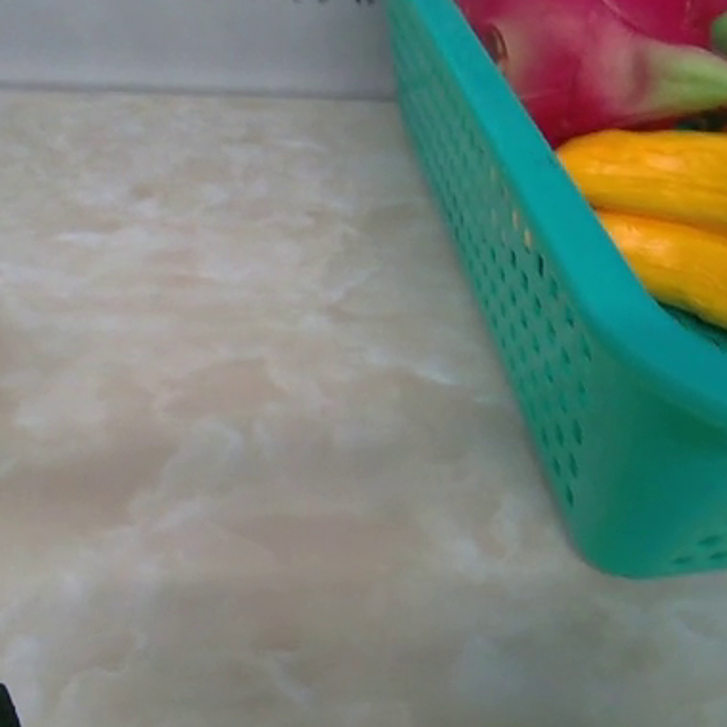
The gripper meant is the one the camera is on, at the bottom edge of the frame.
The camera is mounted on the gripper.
Measured from the camera, the teal basket seen at 613,412 is 16 centimeters away.
Pointing the fingers straight at the teal basket seen at 613,412 calls for a shift of 5 centimeters right and 1 centimeter up.
